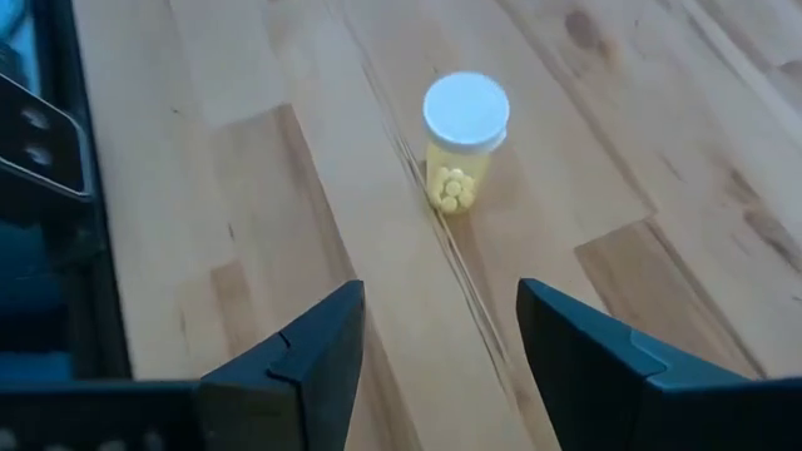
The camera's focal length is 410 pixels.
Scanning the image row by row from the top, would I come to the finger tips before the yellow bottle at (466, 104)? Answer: No.
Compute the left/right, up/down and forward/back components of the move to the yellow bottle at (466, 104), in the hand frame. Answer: The fingertips need to go 7 millimetres to the right, 47 millimetres up and 32 millimetres forward.
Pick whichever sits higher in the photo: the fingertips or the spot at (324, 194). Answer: In the photo, the spot at (324, 194) appears higher than the fingertips.
